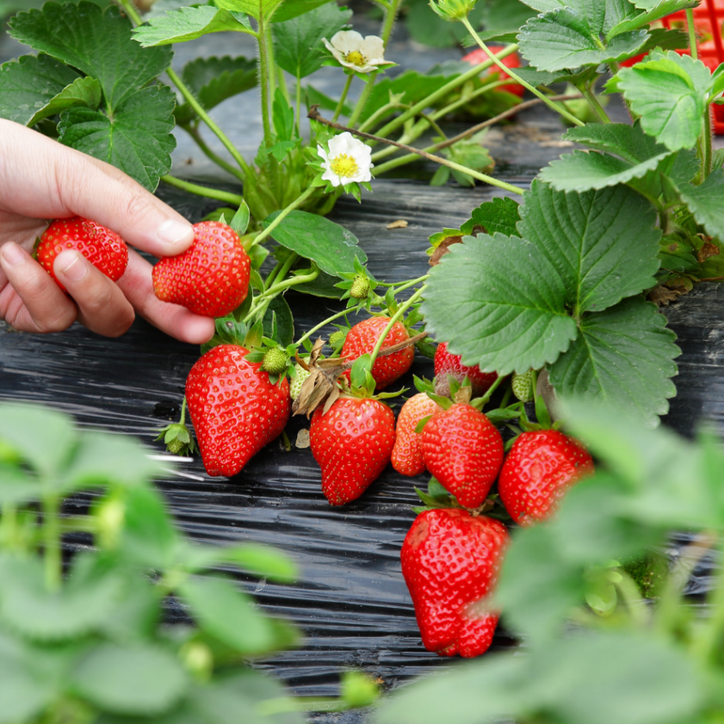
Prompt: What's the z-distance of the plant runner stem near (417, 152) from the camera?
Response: The plant runner stem near (417, 152) sits about 19.5 inches away.

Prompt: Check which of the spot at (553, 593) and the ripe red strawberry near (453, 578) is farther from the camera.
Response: The ripe red strawberry near (453, 578) is further away.

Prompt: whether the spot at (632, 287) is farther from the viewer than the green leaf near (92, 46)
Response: No.

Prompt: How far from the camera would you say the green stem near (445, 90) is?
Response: Close to 21.8 inches.

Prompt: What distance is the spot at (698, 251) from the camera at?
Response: The spot at (698, 251) sits about 17.7 inches away.

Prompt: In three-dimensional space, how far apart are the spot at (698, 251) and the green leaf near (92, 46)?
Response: It comes to 10.1 inches.

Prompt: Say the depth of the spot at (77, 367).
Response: The depth is 20.4 inches.

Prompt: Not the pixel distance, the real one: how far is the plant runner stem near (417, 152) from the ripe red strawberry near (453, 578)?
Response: 7.2 inches or so.

